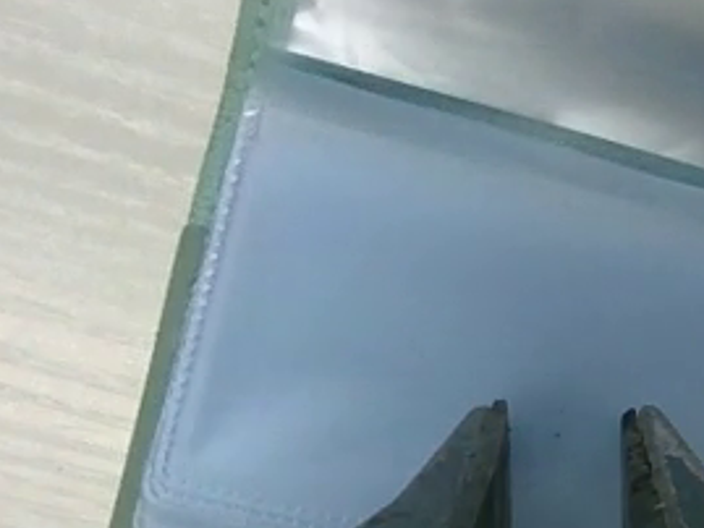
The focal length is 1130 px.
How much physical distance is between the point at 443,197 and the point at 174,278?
3.9cm

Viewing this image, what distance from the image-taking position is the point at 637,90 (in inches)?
6.26

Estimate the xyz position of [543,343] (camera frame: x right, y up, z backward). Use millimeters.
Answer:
(27, -11, -156)

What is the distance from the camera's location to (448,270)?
6.20 inches

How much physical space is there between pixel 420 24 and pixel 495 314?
0.04m

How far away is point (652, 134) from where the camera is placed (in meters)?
0.16

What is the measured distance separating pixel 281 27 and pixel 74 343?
0.05 meters

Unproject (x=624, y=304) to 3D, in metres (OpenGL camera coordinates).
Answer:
(0.038, -0.006, -0.155)

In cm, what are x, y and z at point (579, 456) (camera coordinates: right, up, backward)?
(3.2, -2.7, -15.6)

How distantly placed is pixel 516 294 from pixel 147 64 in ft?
0.20

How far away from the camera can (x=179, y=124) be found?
16.5 cm

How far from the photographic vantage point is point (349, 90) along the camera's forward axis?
16.2 cm

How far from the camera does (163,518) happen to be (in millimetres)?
162

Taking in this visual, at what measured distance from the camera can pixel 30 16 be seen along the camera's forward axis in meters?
0.17

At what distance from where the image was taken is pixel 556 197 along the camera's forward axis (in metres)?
0.16

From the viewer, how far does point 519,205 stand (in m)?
0.16

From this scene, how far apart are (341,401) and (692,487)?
0.06 m

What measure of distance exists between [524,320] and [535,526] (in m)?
0.03
